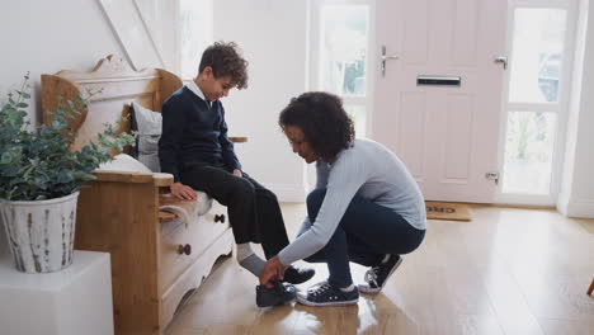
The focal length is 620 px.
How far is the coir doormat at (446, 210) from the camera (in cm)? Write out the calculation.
Opposite edges: (426, 210), (470, 213)
True span ≈ 29.5 cm
Apparent span = √((470 - 426)² + (213 - 210)²) = 44 px
Distance from the camera = focal length × true span / apparent span = 620 × 29.5 / 44 = 415.7 cm
